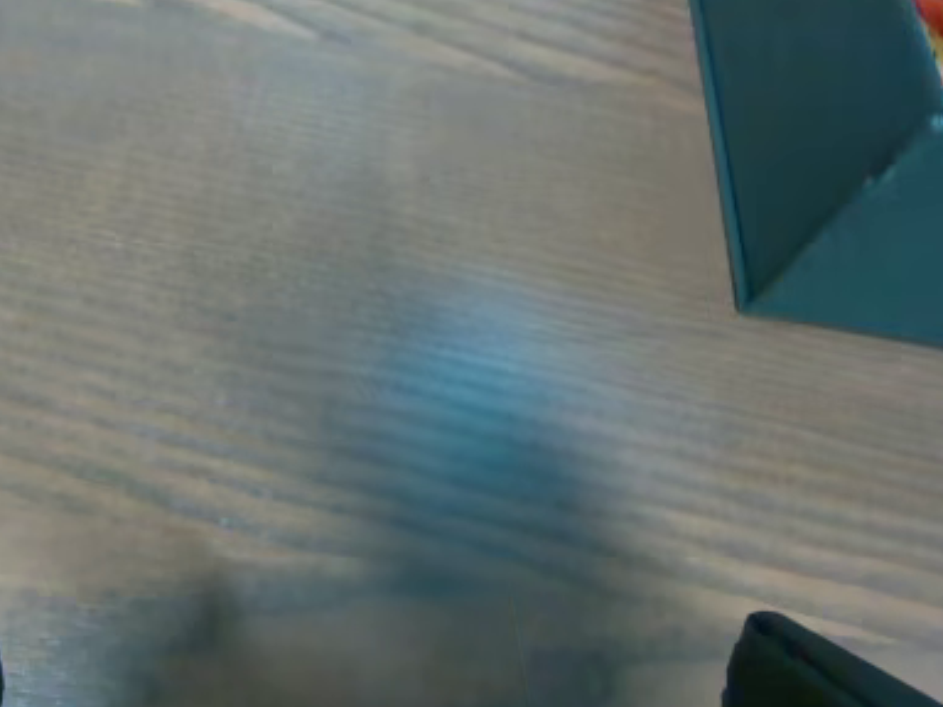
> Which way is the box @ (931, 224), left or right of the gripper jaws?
Right.
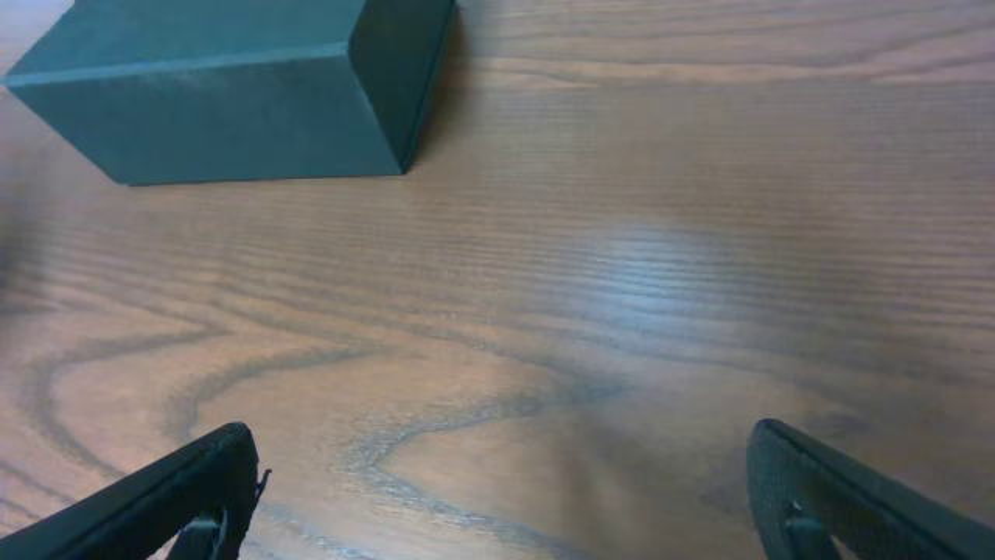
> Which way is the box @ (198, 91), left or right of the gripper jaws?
Left.
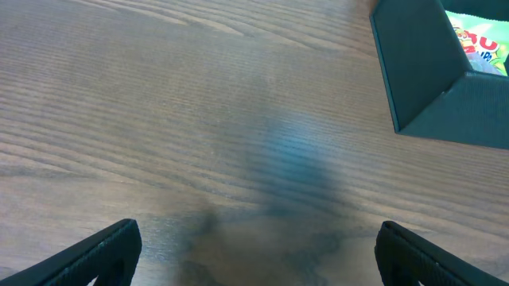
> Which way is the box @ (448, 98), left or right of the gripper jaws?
Right.
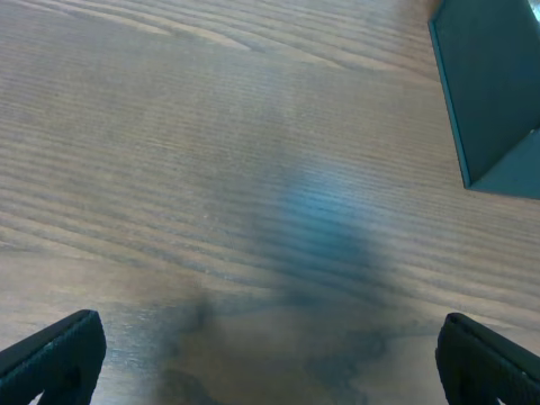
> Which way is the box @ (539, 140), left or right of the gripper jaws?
Right.
